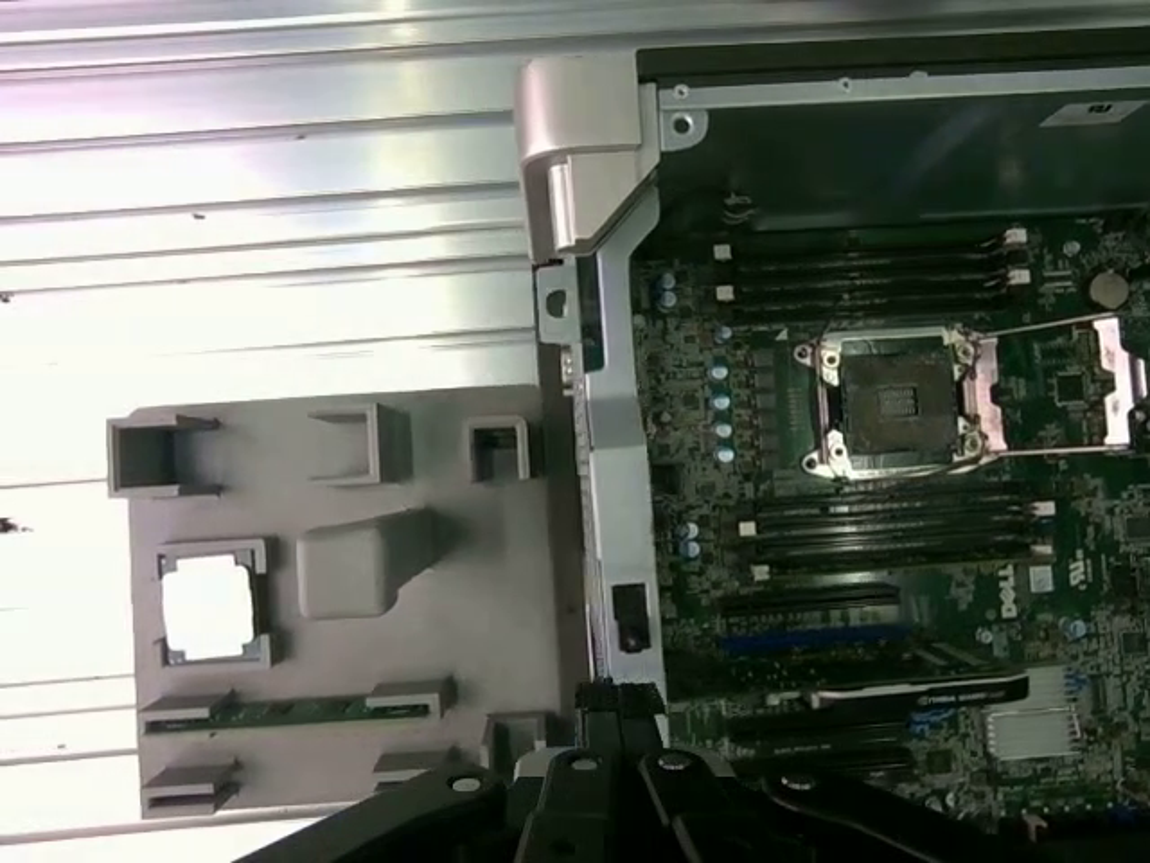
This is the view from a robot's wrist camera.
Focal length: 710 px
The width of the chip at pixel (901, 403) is 0.06 metres.
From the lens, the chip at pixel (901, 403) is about 0.36 metres away.
